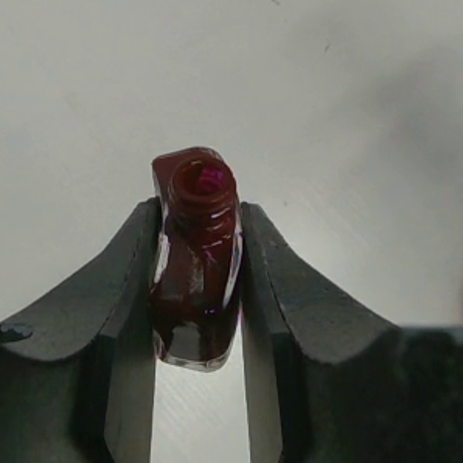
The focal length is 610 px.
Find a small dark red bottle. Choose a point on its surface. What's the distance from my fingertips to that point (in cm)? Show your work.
Where the fingertips would meet: at (201, 213), depth ≈ 14.9 cm
Small dark red bottle: at (194, 281), depth ≈ 11.5 cm
Forward = object depth - fingertip depth = 11.5 - 14.9 = -3.4 cm
Right of the fingertips ≈ -0.1 cm
Down from the fingertips ≈ 0.9 cm
Distance = sqrt(forward^2 + right^2 + down^2) = sqrt((-3.4)^2 + (-0.1)^2 + 0.9^2) = 3.5 cm
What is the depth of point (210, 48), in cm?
55.3
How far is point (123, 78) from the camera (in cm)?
52.9
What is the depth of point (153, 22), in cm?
55.2
